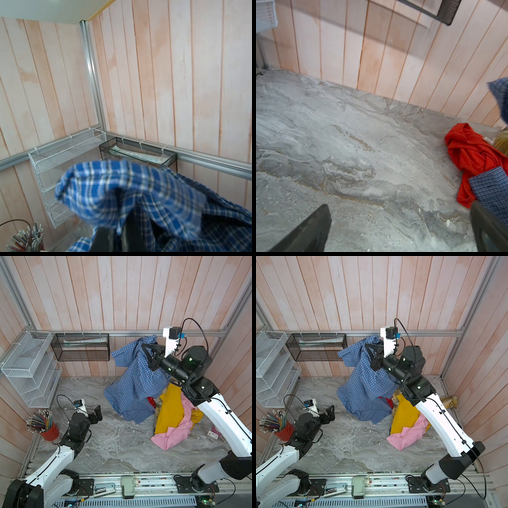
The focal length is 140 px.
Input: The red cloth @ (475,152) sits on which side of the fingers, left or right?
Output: Right, that's it.
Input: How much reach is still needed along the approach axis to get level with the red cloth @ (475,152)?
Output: Roughly 0.253m.
